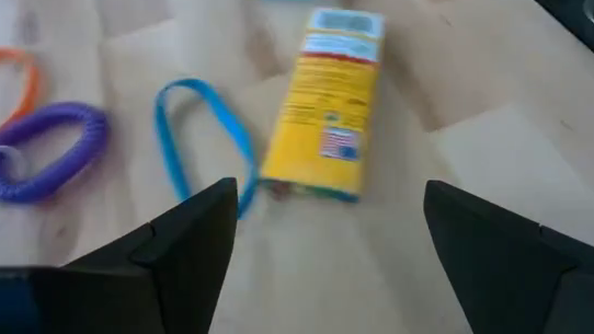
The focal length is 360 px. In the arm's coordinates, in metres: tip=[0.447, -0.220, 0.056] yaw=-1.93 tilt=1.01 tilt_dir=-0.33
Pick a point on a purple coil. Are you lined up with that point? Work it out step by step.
Purple coil: pixel (41, 153)
Where the gripper would land if lowered straight down: (331, 236)
Error right in the picture ≈ -0.128 m
Error up in the picture ≈ 0.040 m
Picture right, in the arm's axes = (cos(yaw), sin(yaw)) = (cos(-1.93), sin(-1.93)) = (-0.352, -0.936)
Picture up, in the arm's axes = (-sin(yaw), cos(yaw)) = (0.936, -0.352)
Move = error right × picture right + error up × picture up = -0.128 × (-0.352, -0.936) + 0.040 × (0.936, -0.352) = (0.082, 0.106) m
Target = tip + move = (0.447, -0.220) + (0.082, 0.106) = (0.529, -0.114) m
Distance to move = √(0.082² + 0.106²) = 0.134 m
Lined up (within 0.02 m)? 0.134 ≥ 0.02, so no
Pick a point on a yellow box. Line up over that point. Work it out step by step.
Yellow box: pixel (323, 104)
Where the gripper would land if lowered straight down: (331, 236)
Error right in the picture ≈ -0.001 m
Error up in the picture ≈ 0.048 m
Picture right, in the arm's axes = (cos(yaw), sin(yaw)) = (cos(-1.93), sin(-1.93)) = (-0.352, -0.936)
Picture up, in the arm's axes = (-sin(yaw), cos(yaw)) = (0.936, -0.352)
Move = error right × picture right + error up × picture up = -0.001 × (-0.352, -0.936) + 0.048 × (0.936, -0.352) = (0.045, -0.016) m
Target = tip + move = (0.447, -0.220) + (0.045, -0.016) = (0.492, -0.236) m
Distance to move = √(0.045² + (-0.016)²) = 0.048 m
Lined up before moving (within 0.02 m)? 0.048 ≥ 0.02, so no
